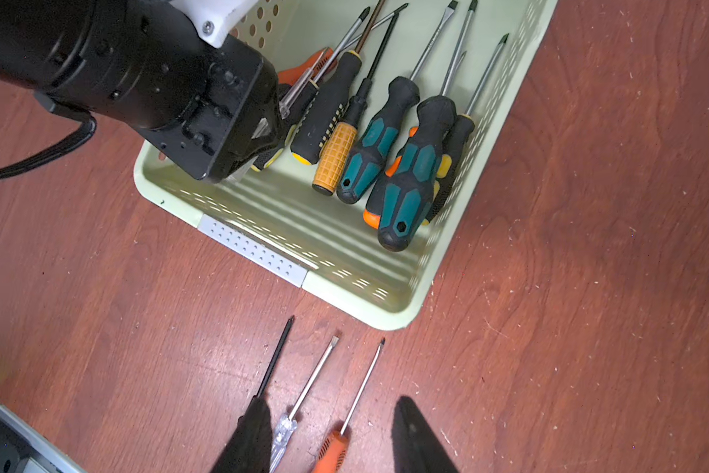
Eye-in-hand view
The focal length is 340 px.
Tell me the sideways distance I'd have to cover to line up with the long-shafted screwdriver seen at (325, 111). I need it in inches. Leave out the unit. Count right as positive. -0.5
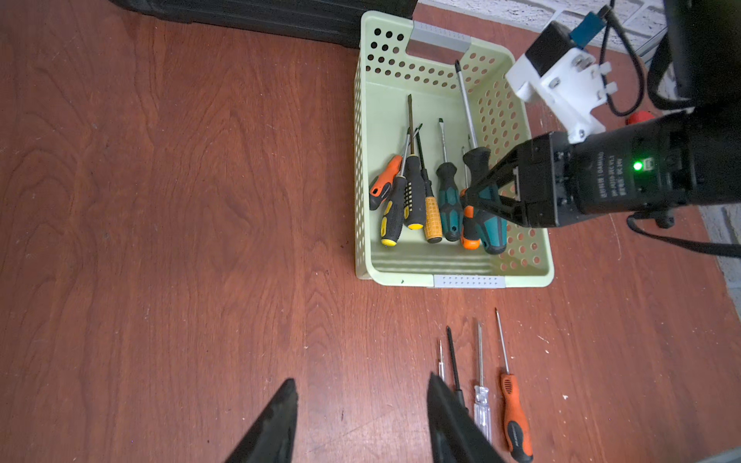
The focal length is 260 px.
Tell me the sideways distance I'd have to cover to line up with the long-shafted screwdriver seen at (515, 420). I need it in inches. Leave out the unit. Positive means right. +6.7
